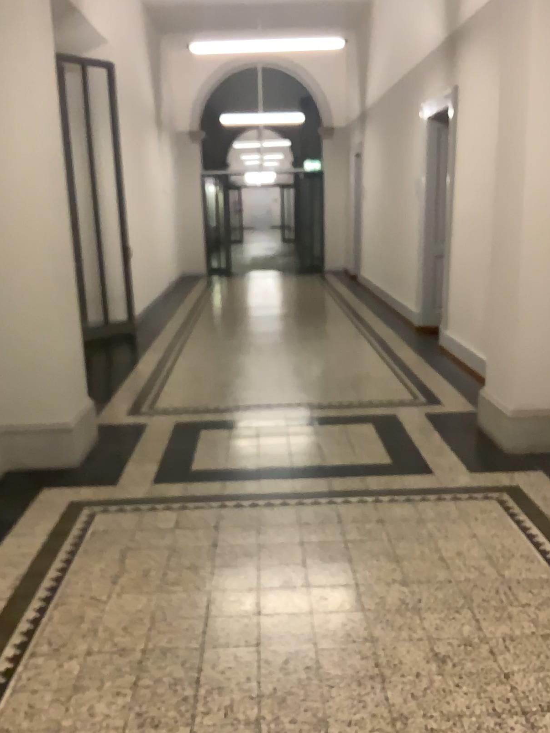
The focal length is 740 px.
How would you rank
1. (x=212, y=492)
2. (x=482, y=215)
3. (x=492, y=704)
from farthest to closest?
1. (x=482, y=215)
2. (x=212, y=492)
3. (x=492, y=704)

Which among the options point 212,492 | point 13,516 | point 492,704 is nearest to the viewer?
point 492,704

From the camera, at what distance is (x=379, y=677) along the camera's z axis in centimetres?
239

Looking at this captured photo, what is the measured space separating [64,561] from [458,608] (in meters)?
1.70

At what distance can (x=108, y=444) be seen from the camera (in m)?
4.83

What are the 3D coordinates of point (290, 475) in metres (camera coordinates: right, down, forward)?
(0.09, 0.63, 4.24)

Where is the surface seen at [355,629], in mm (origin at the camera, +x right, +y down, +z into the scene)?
(293, 958, 2671)

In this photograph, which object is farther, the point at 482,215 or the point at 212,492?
the point at 482,215

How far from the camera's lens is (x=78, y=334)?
4674 millimetres

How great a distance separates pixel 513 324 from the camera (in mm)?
4522

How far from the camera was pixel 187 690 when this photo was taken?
2.34 m

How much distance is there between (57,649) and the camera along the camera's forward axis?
2585 millimetres

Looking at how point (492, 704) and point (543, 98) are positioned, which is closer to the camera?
point (492, 704)

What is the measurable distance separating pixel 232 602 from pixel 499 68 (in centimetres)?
348

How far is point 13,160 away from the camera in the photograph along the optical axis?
409cm

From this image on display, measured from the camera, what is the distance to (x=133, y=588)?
9.88 ft

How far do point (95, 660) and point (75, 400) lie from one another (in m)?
2.37

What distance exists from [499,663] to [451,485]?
1599mm

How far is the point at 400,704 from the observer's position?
2.26m

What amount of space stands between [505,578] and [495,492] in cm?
94

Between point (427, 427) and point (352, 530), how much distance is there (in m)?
1.61

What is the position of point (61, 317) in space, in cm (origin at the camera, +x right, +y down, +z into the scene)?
(-130, -29, 449)
